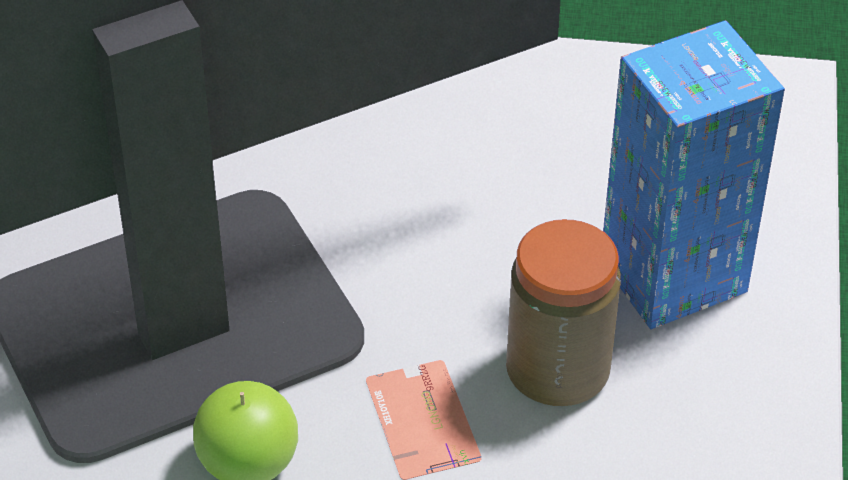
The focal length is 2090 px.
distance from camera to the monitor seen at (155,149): 124 centimeters
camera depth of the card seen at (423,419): 135 centimeters
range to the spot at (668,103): 127 centimeters
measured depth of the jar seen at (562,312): 129 centimeters
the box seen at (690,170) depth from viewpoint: 130 centimeters
